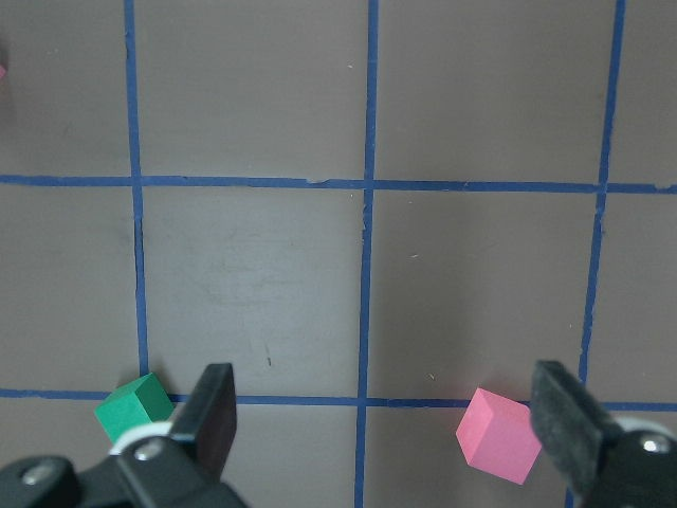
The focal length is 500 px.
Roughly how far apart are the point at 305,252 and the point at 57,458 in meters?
0.420

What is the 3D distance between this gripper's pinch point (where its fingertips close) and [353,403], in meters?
0.403

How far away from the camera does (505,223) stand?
51.0 centimetres

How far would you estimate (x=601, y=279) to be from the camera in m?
0.519

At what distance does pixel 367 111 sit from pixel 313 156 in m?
0.069

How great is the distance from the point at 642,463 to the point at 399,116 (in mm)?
438

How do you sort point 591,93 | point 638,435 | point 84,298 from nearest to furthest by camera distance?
point 638,435 → point 591,93 → point 84,298

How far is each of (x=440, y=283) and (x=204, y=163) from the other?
27.2 cm

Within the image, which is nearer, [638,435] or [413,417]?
[638,435]

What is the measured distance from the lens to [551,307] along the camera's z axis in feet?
1.719

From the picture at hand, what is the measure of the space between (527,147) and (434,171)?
0.096 m

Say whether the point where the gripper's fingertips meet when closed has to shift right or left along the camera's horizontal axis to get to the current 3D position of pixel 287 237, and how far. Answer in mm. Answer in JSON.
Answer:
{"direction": "left", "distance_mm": 73}

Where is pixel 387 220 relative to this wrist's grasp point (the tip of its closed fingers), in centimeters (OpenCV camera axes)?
(3.0, -7.1, 35.1)

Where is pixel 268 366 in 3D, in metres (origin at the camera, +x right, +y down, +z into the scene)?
(-0.085, 0.124, 0.536)

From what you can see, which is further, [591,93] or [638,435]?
[591,93]

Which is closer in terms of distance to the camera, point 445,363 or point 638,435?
point 638,435

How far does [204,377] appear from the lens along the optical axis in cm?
13.3

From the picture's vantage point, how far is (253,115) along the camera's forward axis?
1.619 ft

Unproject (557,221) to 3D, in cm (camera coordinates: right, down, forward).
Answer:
(21.7, -3.2, 50.9)

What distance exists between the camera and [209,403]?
120 mm

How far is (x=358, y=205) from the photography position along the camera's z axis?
1.665ft

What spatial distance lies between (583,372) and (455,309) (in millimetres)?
158

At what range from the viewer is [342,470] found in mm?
555

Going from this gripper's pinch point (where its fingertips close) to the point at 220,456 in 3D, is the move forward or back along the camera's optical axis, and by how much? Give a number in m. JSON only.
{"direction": "back", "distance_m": 0.031}

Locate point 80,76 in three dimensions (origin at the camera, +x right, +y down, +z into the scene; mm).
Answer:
(-263, -174, 488)

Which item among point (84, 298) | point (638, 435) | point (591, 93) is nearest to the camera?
point (638, 435)

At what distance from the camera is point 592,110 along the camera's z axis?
1.612 feet
